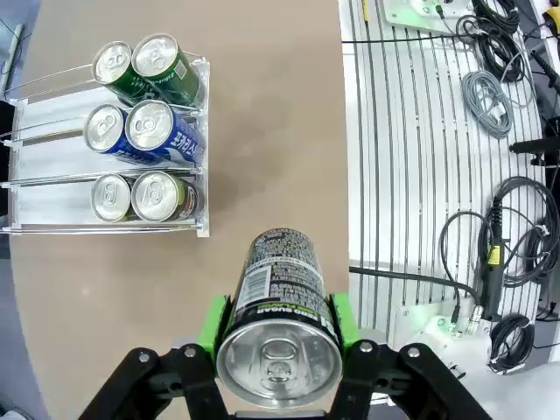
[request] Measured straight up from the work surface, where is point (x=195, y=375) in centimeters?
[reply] about 33.5 centimeters
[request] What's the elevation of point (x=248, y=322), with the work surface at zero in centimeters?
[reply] about 31.8 centimeters
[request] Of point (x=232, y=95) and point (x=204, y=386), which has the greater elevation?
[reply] point (x=204, y=386)
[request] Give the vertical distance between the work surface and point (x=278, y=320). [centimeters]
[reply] about 32.0 centimeters
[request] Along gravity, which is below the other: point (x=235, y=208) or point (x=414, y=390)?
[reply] point (x=235, y=208)
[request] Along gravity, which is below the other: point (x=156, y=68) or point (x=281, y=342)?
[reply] point (x=156, y=68)
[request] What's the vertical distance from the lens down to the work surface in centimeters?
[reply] about 42.4 centimeters
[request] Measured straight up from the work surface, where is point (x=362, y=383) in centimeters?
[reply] about 34.2 centimeters
